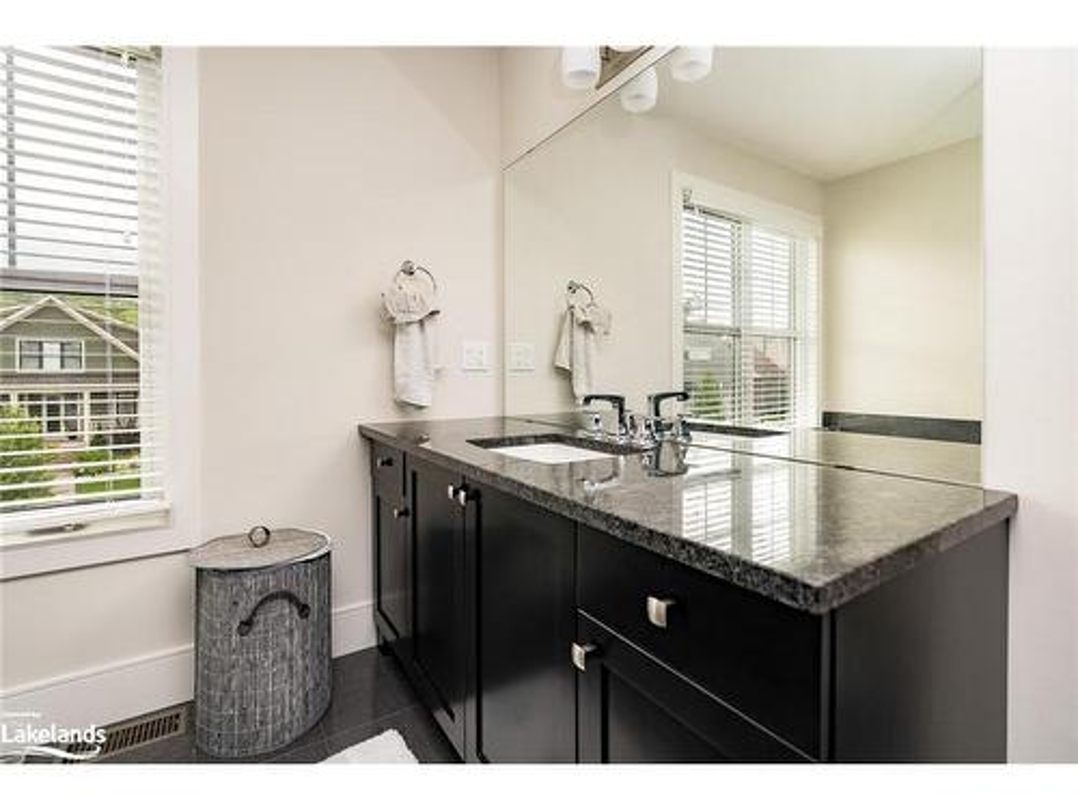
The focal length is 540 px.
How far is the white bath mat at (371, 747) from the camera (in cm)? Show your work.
Opposite edges: (320, 763), (418, 761)
Physical size ≈ 25.8 cm
Apparent size = √((418 - 320)² + (763 - 761)²) = 98 px
Distance = focal length · physical size / apparent size = 540 · 25.8 / 98 = 142.2 cm
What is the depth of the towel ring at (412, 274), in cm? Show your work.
Opposite edges: (393, 277), (437, 285)
Physical size ≈ 16.5 cm
Apparent size = √((437 - 393)² + (285 - 277)²) = 45 px
Distance = focal length · physical size / apparent size = 540 · 16.5 / 45 = 198.0 cm
